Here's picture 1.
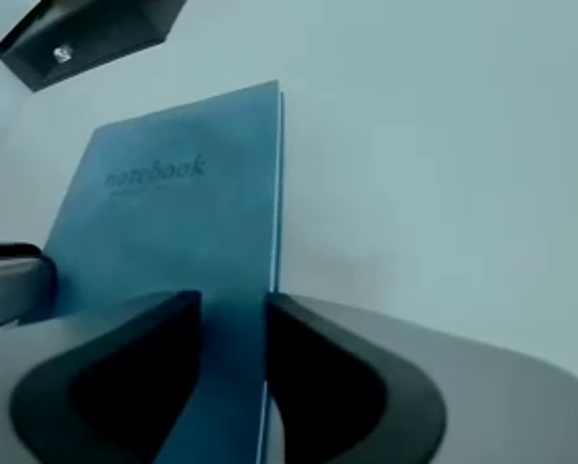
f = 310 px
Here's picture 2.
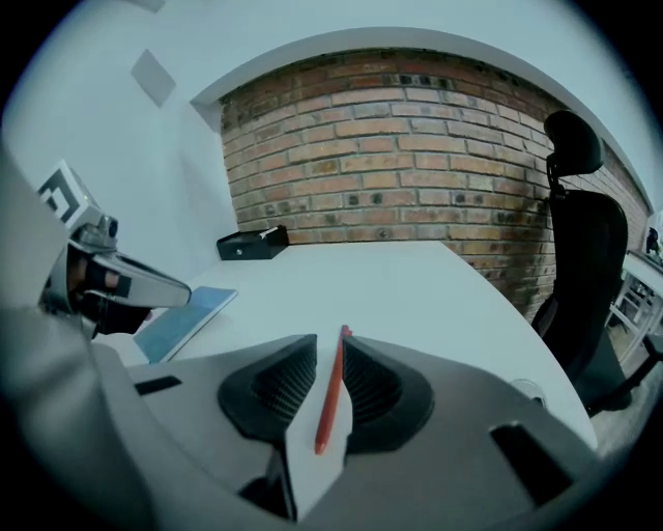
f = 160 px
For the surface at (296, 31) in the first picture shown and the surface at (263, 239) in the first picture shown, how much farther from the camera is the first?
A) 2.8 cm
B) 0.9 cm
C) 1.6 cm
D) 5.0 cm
D
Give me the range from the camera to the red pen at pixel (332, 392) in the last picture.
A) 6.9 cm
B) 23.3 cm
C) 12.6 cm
C
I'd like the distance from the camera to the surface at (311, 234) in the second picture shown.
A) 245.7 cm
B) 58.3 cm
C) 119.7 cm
B
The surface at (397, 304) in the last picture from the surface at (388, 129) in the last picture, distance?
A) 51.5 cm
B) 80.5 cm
A
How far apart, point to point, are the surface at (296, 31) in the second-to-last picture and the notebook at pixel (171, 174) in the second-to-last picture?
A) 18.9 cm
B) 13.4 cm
B
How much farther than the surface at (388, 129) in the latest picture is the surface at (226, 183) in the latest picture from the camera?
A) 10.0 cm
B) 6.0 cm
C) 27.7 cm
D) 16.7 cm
D
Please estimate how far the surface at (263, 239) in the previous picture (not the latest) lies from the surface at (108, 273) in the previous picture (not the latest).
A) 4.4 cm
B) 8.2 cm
B
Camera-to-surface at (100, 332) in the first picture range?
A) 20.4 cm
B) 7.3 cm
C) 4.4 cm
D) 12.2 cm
B
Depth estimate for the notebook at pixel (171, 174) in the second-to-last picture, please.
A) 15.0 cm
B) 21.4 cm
A
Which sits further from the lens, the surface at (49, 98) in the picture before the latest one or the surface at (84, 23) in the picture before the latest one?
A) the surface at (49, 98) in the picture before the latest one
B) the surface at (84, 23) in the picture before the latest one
A
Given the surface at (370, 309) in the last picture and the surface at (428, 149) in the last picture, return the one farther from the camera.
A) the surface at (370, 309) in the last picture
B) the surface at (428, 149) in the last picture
B
